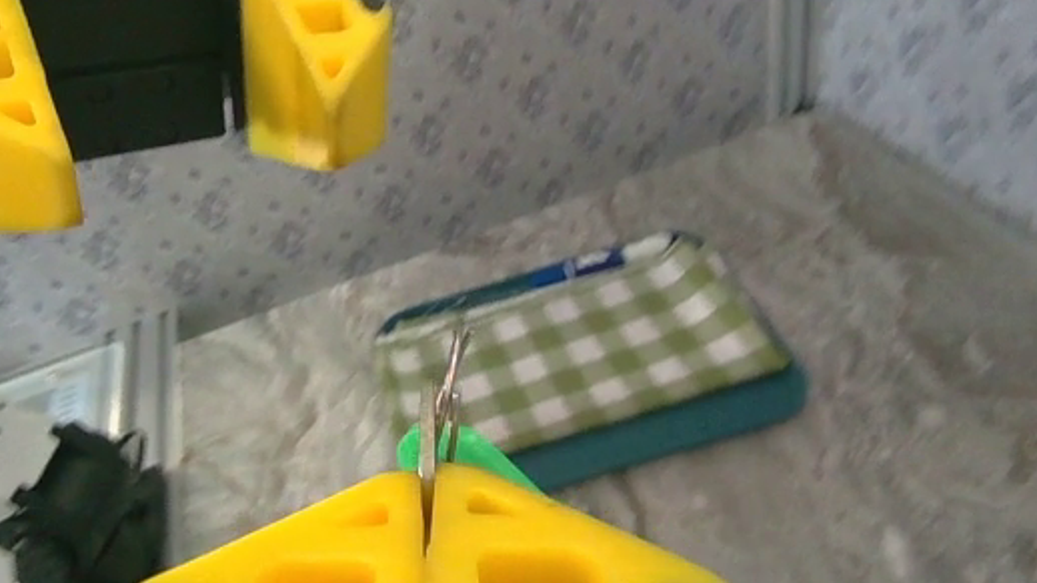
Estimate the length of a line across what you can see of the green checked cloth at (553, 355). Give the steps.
True span ≈ 29.2 cm
Endpoints: (397, 405), (741, 296)
Apparent span = √((741 - 397)² + (405 - 296)²) = 361 px
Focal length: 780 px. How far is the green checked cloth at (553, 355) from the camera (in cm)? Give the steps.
Distance from the camera = focal length · true span / apparent span = 780 · 29.2 / 361 = 63.1 cm
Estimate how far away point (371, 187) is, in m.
0.82
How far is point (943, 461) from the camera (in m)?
0.50
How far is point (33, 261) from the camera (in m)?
0.77
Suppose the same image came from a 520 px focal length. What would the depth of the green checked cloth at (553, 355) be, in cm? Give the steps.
Distance from the camera = focal length · true span / apparent span = 520 · 29.2 / 361 = 42.1 cm
